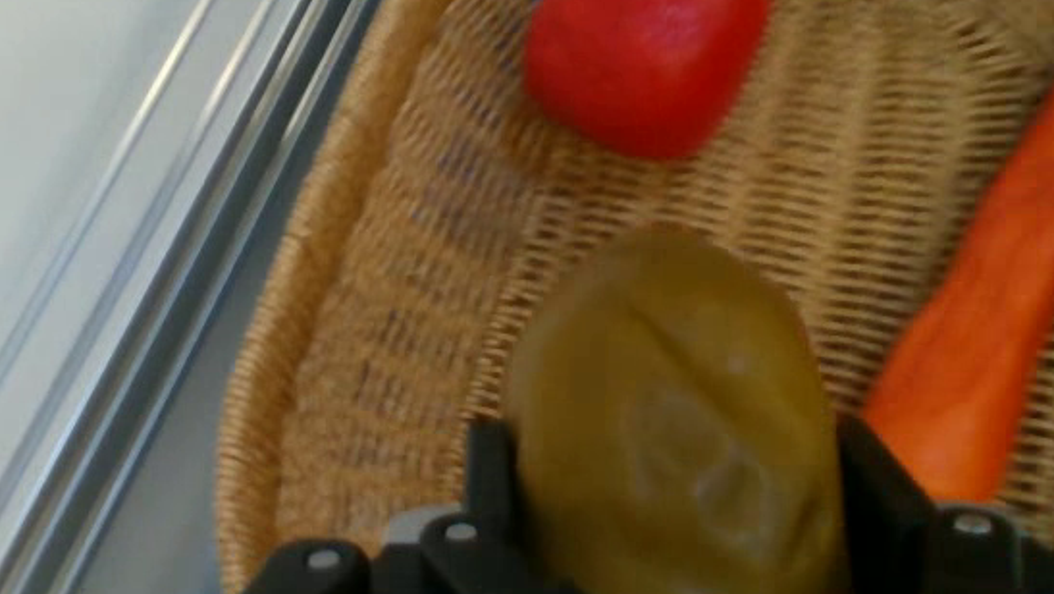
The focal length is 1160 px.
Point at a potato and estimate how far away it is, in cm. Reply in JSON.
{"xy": [683, 442], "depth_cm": 15.4}
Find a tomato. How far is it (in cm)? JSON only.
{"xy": [644, 35], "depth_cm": 33.4}
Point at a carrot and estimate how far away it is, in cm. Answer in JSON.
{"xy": [981, 348], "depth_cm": 30.7}
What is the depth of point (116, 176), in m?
0.490
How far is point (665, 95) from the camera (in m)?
0.342
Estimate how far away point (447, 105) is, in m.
0.386
